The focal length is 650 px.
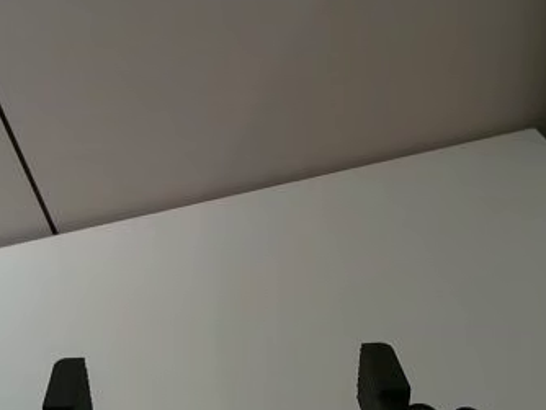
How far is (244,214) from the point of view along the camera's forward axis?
1.731ft

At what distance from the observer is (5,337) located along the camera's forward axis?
45.5cm

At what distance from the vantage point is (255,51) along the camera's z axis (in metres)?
0.486

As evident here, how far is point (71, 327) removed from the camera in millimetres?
454

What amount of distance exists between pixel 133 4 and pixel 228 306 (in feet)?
0.736

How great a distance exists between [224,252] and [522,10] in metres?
0.286

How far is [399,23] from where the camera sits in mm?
490

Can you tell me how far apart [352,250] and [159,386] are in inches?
6.69

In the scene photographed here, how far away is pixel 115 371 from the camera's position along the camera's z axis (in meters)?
0.417

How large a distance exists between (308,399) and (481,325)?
0.117 meters

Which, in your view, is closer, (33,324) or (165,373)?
(165,373)

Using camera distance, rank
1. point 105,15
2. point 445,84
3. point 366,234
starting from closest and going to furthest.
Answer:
point 105,15 → point 366,234 → point 445,84

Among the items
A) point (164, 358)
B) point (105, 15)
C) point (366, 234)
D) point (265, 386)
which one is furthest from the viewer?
point (366, 234)

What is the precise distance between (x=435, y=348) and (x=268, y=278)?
0.412 feet

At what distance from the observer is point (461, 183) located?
518mm

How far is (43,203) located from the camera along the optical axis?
535 millimetres

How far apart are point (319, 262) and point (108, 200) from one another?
0.193m

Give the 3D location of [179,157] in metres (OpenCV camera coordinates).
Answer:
(-0.078, -0.039, 0.530)

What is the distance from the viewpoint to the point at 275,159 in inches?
21.48

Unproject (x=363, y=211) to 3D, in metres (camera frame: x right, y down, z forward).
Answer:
(0.069, 0.005, 0.510)

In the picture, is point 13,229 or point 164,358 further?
point 13,229

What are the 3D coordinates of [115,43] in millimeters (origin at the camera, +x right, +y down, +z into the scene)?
(-116, -119, 463)

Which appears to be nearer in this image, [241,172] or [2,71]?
[2,71]
